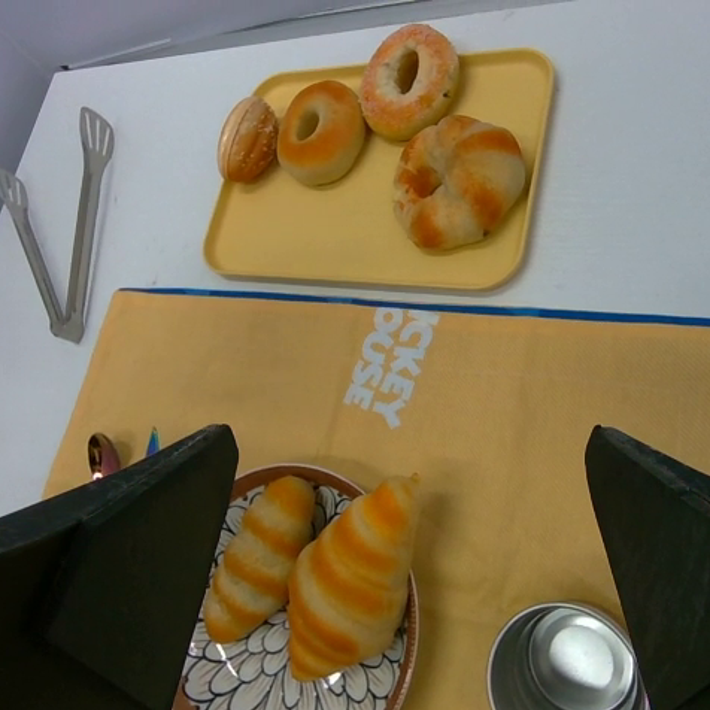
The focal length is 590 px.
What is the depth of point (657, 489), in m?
0.104
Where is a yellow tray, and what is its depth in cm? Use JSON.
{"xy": [284, 230], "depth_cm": 53.7}
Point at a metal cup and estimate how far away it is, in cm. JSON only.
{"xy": [563, 660], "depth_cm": 33.9}
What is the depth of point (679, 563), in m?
0.096
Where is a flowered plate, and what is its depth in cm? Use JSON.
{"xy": [240, 677], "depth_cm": 41.6}
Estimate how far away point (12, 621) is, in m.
0.068
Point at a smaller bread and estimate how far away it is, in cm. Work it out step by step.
Position in the image: (248, 137)
Edges: (243, 182), (252, 96)
Span in the image = √((252 − 243)² + (182 − 96)²) = 86 px
Physical span ≈ 7.9 cm
Depth = focal length × physical span / span in the image = 590 × 7.9 / 86 = 54.2 cm
